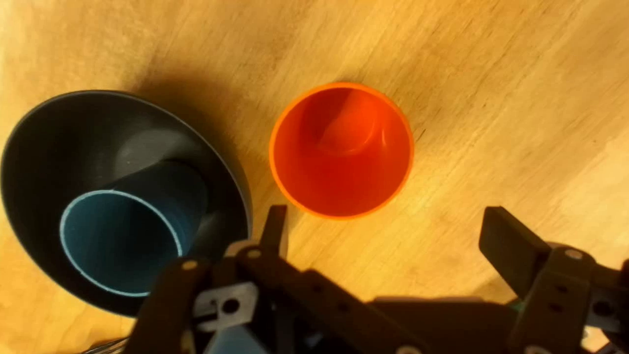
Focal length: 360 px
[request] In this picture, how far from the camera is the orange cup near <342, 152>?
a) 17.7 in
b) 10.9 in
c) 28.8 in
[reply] b
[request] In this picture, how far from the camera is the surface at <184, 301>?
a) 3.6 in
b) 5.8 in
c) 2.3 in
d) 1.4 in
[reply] a
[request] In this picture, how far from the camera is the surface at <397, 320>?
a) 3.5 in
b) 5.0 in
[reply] a
